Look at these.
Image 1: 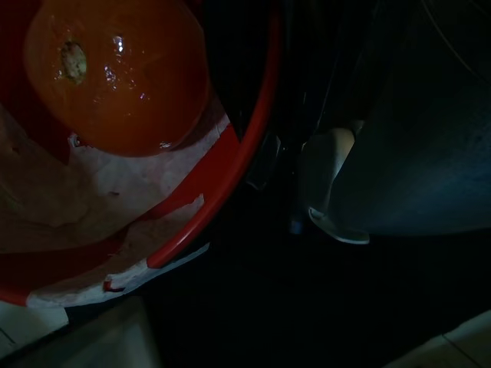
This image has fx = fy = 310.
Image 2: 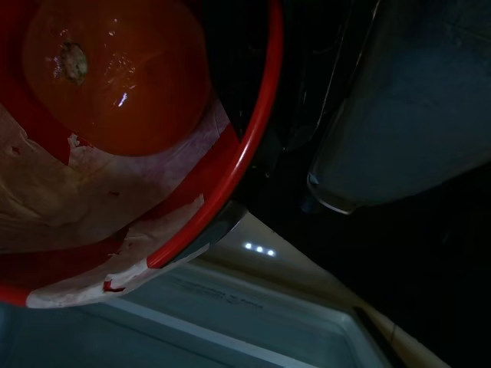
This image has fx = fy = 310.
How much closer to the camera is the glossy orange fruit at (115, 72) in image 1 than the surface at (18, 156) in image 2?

3.6 cm.

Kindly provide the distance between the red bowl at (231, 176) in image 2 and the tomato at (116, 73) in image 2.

6.3 cm.

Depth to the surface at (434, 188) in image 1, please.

12.8 cm.

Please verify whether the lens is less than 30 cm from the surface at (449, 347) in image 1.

No.

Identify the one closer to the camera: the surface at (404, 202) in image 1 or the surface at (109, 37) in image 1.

The surface at (109, 37) in image 1.

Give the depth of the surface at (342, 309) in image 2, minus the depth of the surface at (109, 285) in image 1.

44.0 cm.

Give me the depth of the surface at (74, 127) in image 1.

11.1 cm.

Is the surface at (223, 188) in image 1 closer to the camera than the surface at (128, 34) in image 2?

Yes.

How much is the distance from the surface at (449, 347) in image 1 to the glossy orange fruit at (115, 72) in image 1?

63.2 cm.

